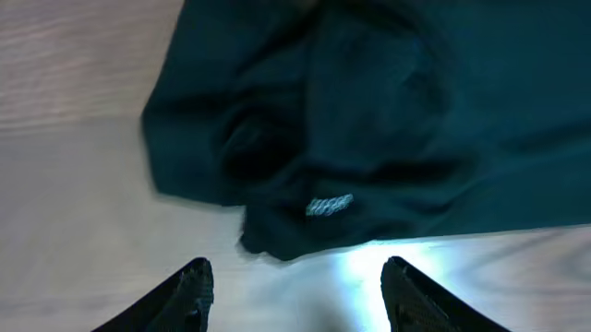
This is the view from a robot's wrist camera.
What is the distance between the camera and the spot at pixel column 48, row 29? approx. 23.6 centimeters
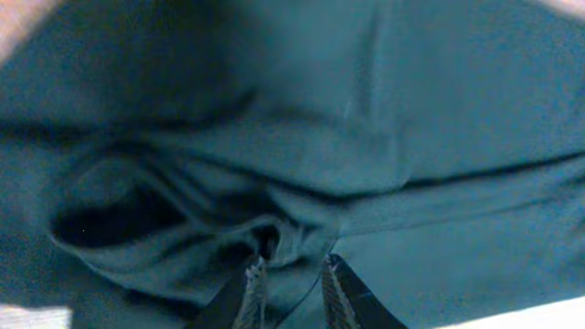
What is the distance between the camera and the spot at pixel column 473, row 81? approx. 27.7 centimeters
